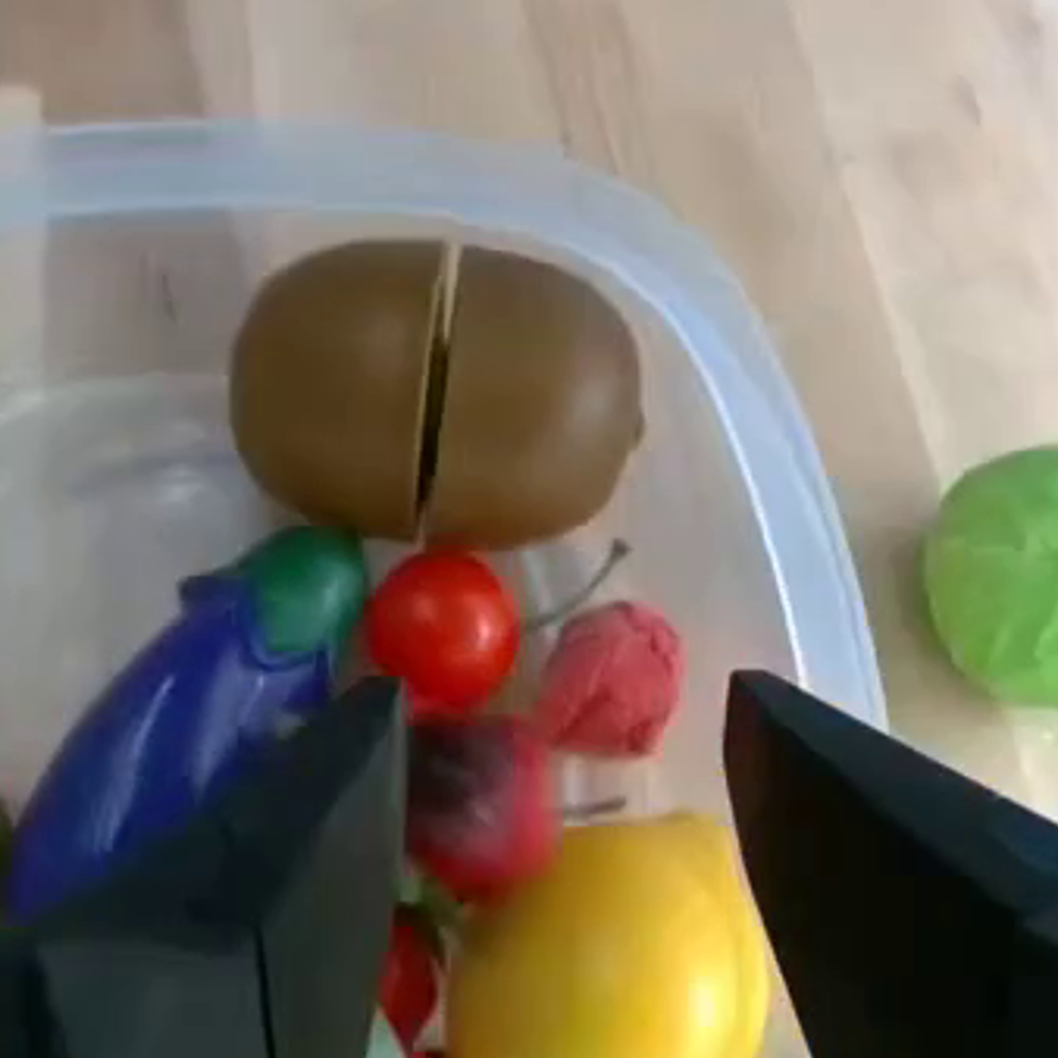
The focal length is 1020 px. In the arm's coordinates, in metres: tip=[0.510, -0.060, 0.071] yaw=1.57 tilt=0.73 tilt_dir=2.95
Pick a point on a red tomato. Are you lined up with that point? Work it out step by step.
Red tomato: at (439, 621)
Spot straight below the gripper: (518, 764)
Gap right in the picture: about -0.010 m
Gap up in the picture: about 0.021 m
Picture right, in the arm's axes = (cos(yaw), sin(yaw)) = (cos(1.57), sin(1.57)) = (0.001, 1.000)
Picture up, in the arm's axes = (-sin(yaw), cos(yaw)) = (-1.000, 0.001)
Move = gap right * picture right + gap up * picture up = -0.010 * (0.001, 1.000) + 0.021 * (-1.000, 0.001) = (-0.021, -0.010) m
Target = tip + move = (0.510, -0.060) + (-0.021, -0.010) = (0.489, -0.070) m
Distance to move = sqrt((-0.021)^2 + (-0.010)^2) = 0.023 m
Lined up (within 0.02 m)? 0.023 >= 0.02, so no
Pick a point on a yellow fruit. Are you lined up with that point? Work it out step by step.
Yellow fruit: at (618, 959)
Spot straight below the gripper: (518, 764)
Gap right in the picture: about 0.012 m
Gap up in the picture: about -0.025 m
Picture right, in the arm's axes = (cos(yaw), sin(yaw)) = (cos(1.57), sin(1.57)) = (0.001, 1.000)
Picture up, in the arm's axes = (-sin(yaw), cos(yaw)) = (-1.000, 0.001)
Move = gap right * picture right + gap up * picture up = 0.012 * (0.001, 1.000) + (-0.025) * (-1.000, 0.001) = (0.025, 0.012) m
Target = tip + move = (0.510, -0.060) + (0.025, 0.012) = (0.535, -0.048) m
Distance to move = sqrt(0.025^2 + 0.012^2) = 0.028 m
Lined up (within 0.02 m)? 0.028 >= 0.02, so no
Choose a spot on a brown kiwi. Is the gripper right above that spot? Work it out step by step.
Brown kiwi: at (436, 389)
Spot straight below the gripper: (518, 764)
Gap right in the picture: about -0.012 m
Gap up in the picture: about 0.053 m
Picture right, in the arm's axes = (cos(yaw), sin(yaw)) = (cos(1.57), sin(1.57)) = (0.001, 1.000)
Picture up, in the arm's axes = (-sin(yaw), cos(yaw)) = (-1.000, 0.001)
Move = gap right * picture right + gap up * picture up = -0.012 * (0.001, 1.000) + 0.053 * (-1.000, 0.001) = (-0.053, -0.012) m
Target = tip + move = (0.510, -0.060) + (-0.053, -0.012) = (0.457, -0.072) m
Distance to move = sqrt((-0.053)^2 + (-0.012)^2) = 0.054 m
Lined up (within 0.02 m)? 0.054 >= 0.02, so no
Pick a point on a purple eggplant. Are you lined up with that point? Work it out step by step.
Purple eggplant: at (179, 752)
Spot straight below the gripper: (518, 764)
Gap right in the picture: about -0.044 m
Gap up in the picture: about 0.000 m
Picture right, in the arm's axes = (cos(yaw), sin(yaw)) = (cos(1.57), sin(1.57)) = (0.001, 1.000)
Picture up, in the arm's axes = (-sin(yaw), cos(yaw)) = (-1.000, 0.001)
Move = gap right * picture right + gap up * picture up = -0.044 * (0.001, 1.000) + 0.000 * (-1.000, 0.001) = (0.000, -0.044) m
Target = tip + move = (0.510, -0.060) + (0.000, -0.044) = (0.510, -0.104) m
Distance to move = sqrt(0.000^2 + (-0.044)^2) = 0.044 m
Lined up (within 0.02 m)? 0.044 >= 0.02, so no
